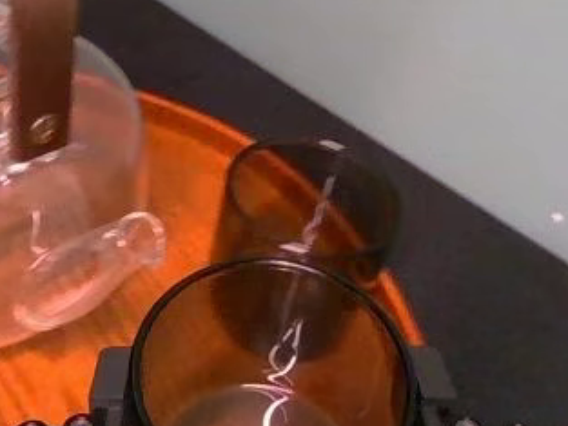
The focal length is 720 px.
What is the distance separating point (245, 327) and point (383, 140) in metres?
0.25

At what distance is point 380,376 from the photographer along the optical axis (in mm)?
185

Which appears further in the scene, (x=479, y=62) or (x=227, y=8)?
(x=227, y=8)

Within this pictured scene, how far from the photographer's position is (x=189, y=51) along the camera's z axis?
45.6 cm

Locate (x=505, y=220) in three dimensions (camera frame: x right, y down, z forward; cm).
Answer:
(12.0, 0.3, 39.7)

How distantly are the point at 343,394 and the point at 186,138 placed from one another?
206 mm

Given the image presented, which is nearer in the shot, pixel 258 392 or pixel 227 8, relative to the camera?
pixel 258 392

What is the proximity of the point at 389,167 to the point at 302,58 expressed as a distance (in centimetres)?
9.7

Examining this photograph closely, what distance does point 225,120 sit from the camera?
40.4 cm

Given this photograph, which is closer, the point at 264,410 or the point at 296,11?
the point at 264,410

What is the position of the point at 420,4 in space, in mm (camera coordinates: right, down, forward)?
(73, -112, 379)

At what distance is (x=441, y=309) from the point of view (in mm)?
327

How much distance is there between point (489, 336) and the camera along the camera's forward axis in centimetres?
32.0

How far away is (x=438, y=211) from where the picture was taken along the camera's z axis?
0.38m

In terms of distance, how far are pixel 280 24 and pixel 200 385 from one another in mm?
303

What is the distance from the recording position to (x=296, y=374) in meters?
0.20

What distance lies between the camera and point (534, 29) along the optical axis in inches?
13.56

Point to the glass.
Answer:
(274,387)
